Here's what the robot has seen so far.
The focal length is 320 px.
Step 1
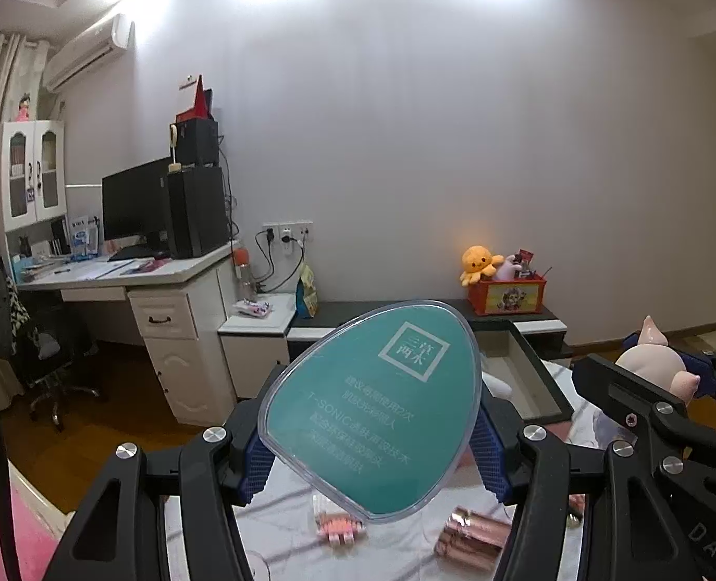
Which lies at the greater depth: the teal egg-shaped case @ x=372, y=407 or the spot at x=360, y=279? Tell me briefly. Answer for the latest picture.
Farther: the spot at x=360, y=279
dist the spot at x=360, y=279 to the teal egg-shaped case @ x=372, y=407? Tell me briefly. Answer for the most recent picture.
They're about 142.5cm apart.
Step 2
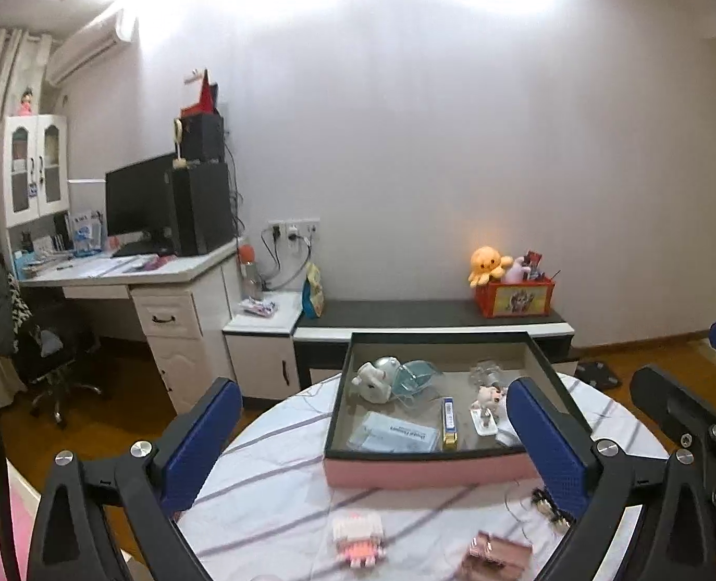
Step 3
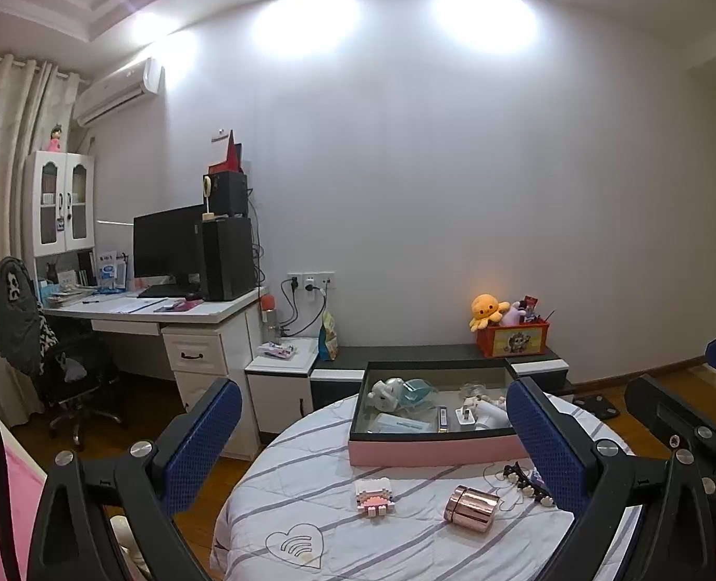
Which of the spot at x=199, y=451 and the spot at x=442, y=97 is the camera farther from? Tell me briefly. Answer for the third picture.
It's the spot at x=442, y=97.
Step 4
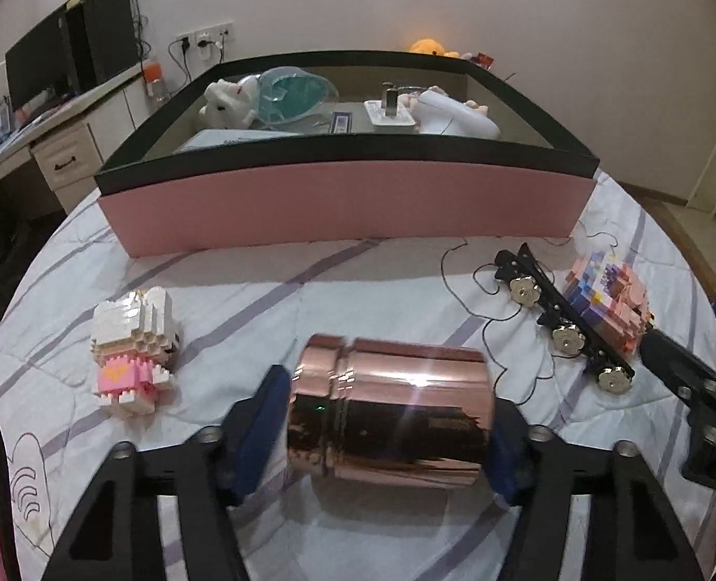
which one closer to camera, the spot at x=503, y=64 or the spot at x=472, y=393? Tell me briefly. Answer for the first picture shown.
The spot at x=472, y=393 is the nearer one.
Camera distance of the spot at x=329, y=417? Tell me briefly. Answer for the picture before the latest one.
Estimated at 51.0cm.
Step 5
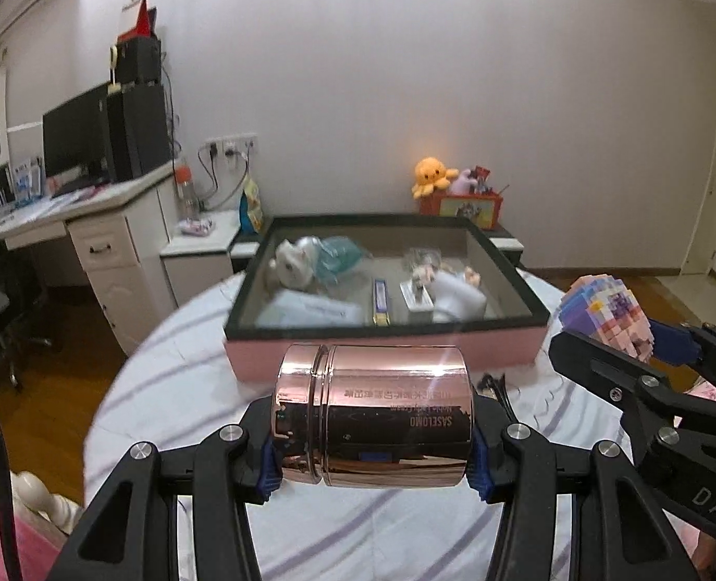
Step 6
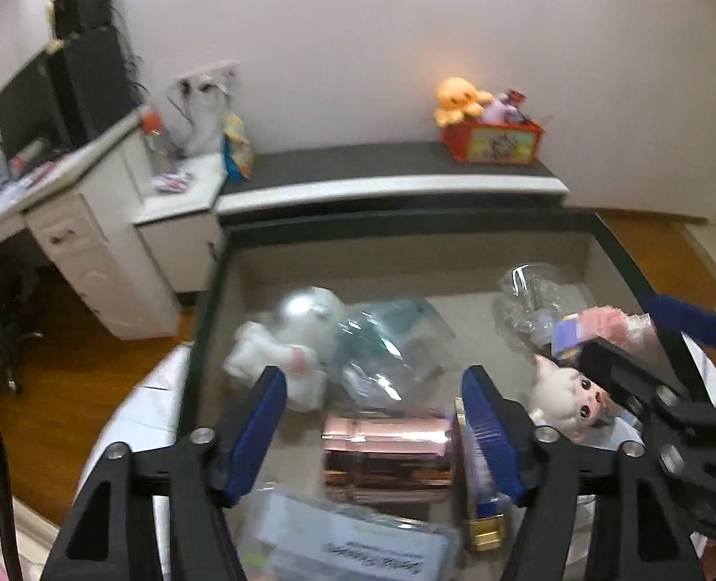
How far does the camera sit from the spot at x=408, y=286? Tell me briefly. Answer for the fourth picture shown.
I'd estimate 14.5cm.
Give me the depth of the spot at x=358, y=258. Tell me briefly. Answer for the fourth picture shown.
That's 15.5cm.
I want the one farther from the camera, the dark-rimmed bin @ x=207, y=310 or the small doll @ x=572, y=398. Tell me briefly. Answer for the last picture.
The dark-rimmed bin is deeper.
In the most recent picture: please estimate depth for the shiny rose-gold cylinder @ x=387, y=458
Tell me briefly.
It's 11.2cm away.
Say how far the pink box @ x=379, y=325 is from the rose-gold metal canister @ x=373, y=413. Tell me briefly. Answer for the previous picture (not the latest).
Looks like 16.0cm.
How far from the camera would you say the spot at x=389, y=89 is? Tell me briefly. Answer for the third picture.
It's about 138.2cm away.
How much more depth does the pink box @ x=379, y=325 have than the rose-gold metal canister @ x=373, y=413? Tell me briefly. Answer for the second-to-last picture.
It's 16.0cm farther away.
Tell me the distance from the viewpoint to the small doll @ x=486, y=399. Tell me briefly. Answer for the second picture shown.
The depth is 34.0cm.
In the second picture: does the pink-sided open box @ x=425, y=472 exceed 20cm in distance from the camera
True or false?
True.
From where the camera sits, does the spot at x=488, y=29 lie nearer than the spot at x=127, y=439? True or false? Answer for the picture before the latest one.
False.
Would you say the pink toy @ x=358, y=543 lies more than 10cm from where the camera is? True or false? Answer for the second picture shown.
True.
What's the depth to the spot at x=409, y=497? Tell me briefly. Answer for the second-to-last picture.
The spot at x=409, y=497 sits about 17.4cm away.
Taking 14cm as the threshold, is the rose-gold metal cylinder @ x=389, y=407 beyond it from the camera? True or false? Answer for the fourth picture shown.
False.
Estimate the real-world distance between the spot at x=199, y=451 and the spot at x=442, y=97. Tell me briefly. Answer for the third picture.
Estimated: 170.1cm.
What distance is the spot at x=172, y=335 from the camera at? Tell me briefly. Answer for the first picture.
That's 105.2cm.
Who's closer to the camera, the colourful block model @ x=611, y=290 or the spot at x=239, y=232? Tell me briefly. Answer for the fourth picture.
Pretty sure it's the colourful block model @ x=611, y=290.
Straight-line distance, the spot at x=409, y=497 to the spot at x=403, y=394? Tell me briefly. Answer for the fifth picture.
Straight line: 14.3cm.
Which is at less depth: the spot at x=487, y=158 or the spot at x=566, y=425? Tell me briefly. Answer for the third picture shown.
The spot at x=566, y=425, by the look of it.
